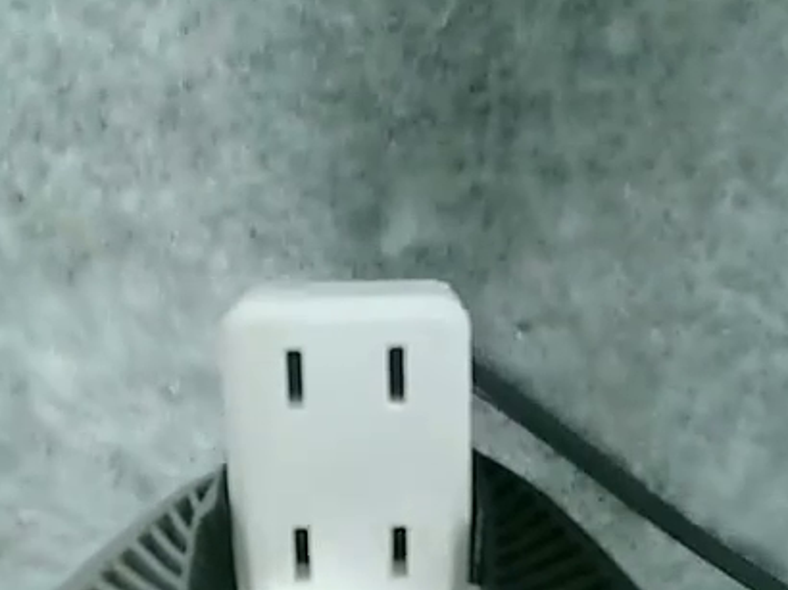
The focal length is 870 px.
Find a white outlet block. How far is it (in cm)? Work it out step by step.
Position in the image: (346, 458)
Endpoints: (230, 500), (472, 493)
Span in pixels = √((472 − 230)² + (500 − 493)²) = 242 px
Actual span ≈ 3.2 cm
Depth = focal length × actual span / span in pixels = 870 × 3.2 / 242 = 11.5 cm
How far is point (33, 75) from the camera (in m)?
0.141
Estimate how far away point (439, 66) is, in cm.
13.9
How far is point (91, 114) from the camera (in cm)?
14.4
